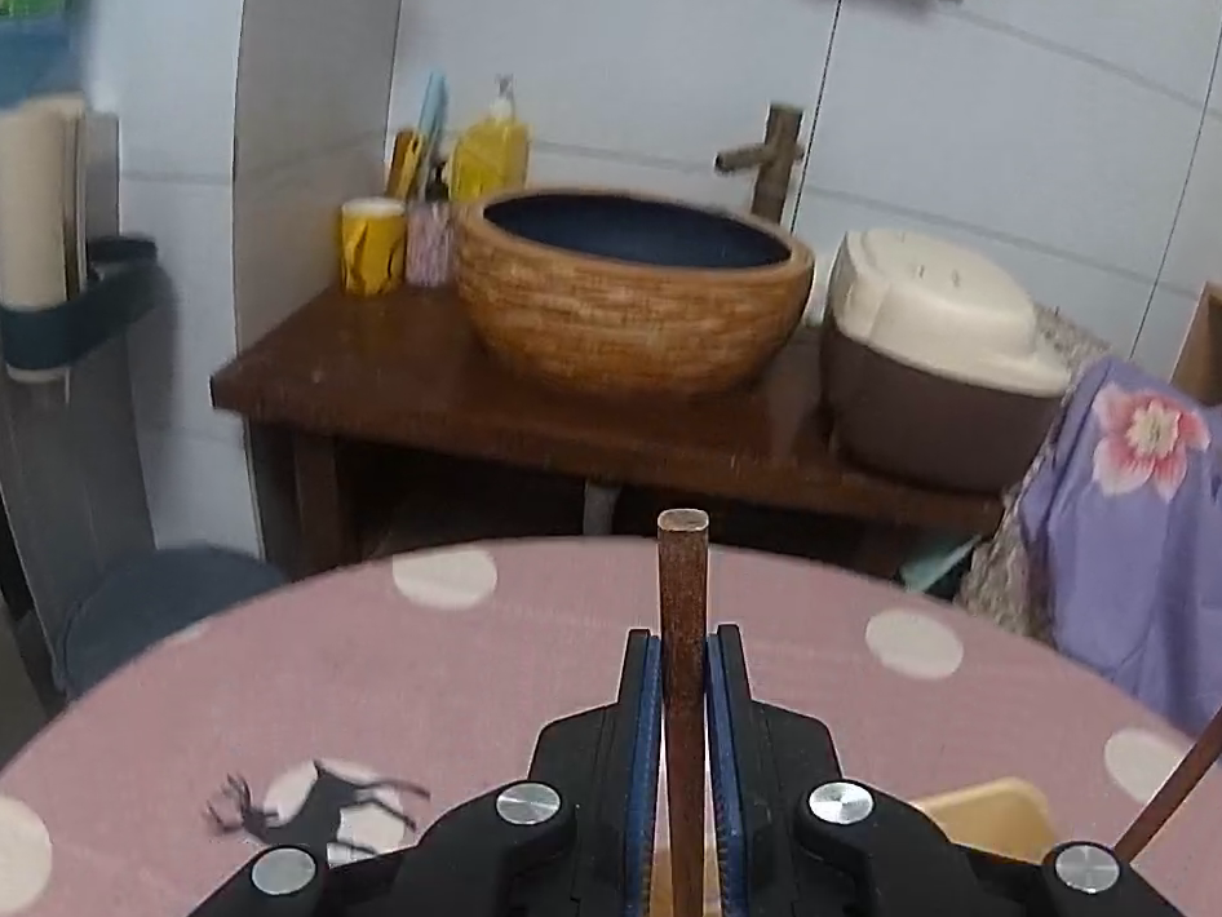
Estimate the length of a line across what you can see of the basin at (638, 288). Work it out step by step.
Real size ≈ 35.4 cm
Edge pixels: (449, 273), (801, 317)
Apparent size = √((801 − 449)² + (317 − 273)²) = 355 px
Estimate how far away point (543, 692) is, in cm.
42.8
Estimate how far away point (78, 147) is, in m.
0.469
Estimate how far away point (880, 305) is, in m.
0.653
